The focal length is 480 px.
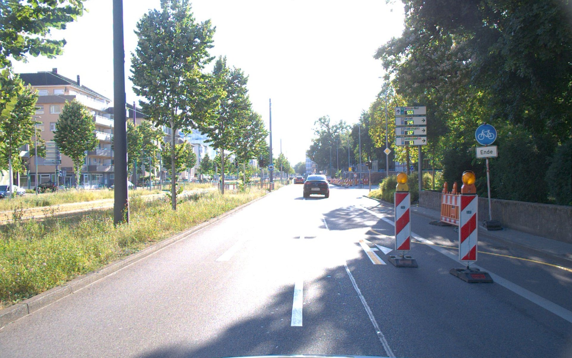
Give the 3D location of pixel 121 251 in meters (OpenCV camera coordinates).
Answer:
(-3.16, 1.35, 8.99)

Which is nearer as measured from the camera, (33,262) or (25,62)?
(33,262)

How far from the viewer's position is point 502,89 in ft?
48.3

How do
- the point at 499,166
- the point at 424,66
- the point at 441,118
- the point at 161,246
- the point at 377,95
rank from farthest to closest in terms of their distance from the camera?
the point at 377,95, the point at 441,118, the point at 424,66, the point at 499,166, the point at 161,246

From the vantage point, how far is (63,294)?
6058mm

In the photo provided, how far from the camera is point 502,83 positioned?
48.4 feet

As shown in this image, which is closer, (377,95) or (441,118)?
(441,118)

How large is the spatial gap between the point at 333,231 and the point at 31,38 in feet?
30.3

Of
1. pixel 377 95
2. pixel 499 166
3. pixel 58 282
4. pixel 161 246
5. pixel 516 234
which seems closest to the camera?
pixel 58 282

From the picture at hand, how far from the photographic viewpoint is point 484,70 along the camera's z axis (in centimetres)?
1452

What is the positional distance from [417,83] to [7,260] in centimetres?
1950

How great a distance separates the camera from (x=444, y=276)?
780 cm

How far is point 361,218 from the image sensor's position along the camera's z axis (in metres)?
18.9

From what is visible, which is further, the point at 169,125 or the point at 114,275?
the point at 169,125

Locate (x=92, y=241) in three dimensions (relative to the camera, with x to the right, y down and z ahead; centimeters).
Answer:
(-356, 112, 863)

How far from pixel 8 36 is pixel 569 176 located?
42.4 ft

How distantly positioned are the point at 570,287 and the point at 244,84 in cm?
2162

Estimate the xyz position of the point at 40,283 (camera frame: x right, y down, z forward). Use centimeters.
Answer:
(-311, 127, 599)

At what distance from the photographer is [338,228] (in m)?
14.9

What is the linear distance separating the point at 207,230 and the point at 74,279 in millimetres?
7196

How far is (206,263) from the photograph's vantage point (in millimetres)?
8816

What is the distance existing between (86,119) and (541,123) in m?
31.8

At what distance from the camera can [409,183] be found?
1172 inches
